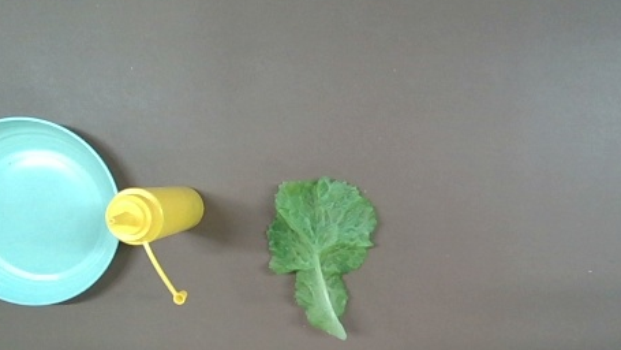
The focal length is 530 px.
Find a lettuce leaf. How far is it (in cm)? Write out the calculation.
Position in the image: (321, 242)
Opposite edges: (302, 308), (334, 179)
Size in the image = √((334 − 302)² + (308 − 179)²) = 133 px
Physical size ≈ 14.3 cm
Depth = focal length × physical size / size in the image = 530 × 14.3 / 133 = 57.0 cm
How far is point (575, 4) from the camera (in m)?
0.547
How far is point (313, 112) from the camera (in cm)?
56.3
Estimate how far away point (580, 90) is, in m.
0.559
